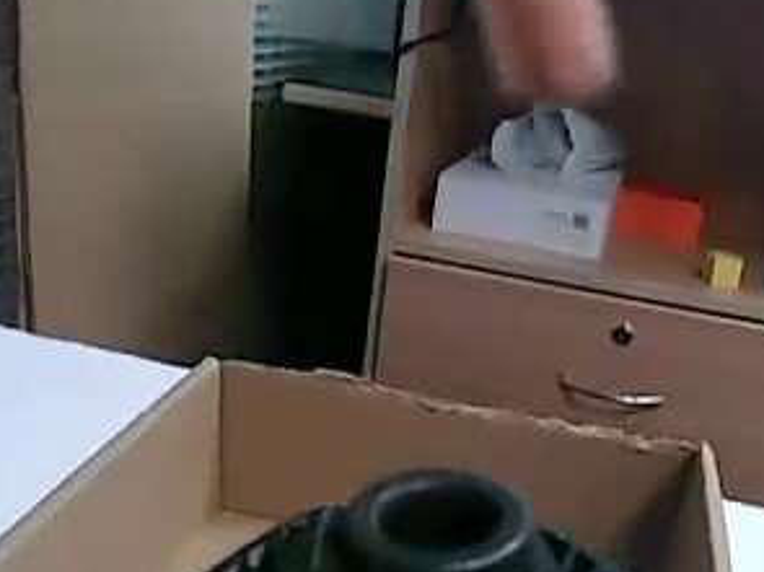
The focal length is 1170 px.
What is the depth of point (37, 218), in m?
0.95
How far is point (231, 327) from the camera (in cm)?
136.9
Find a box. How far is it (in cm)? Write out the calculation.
Location: (550, 210)
Edges: (439, 186), (610, 217)
Size in pixels = sqrt((610 - 439)^2 + (217 - 186)^2) = 174 px
Physical size ≈ 16.2 cm
Depth = focal length * physical size / size in pixels = 1170 * 16.2 / 174 = 108.9 cm
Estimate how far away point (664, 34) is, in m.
1.19
